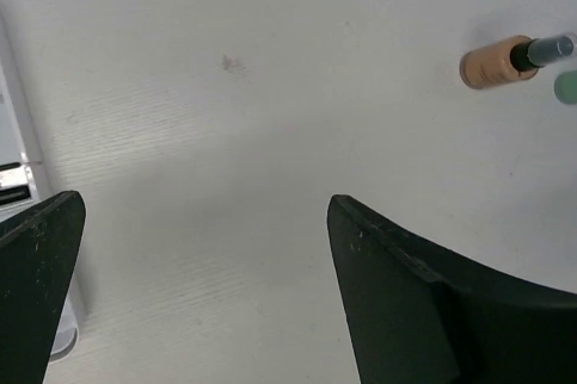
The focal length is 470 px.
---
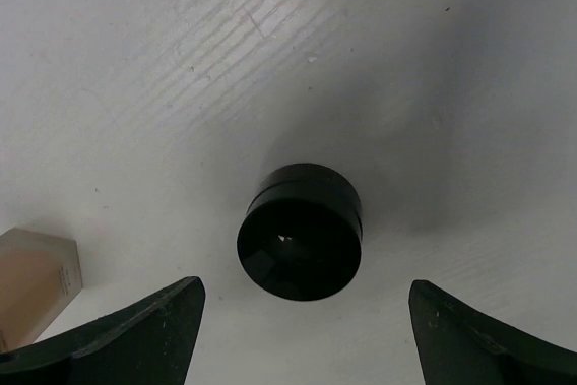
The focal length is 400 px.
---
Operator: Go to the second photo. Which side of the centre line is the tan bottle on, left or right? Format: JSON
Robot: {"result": "left"}
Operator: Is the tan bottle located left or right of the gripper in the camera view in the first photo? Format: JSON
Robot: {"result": "right"}
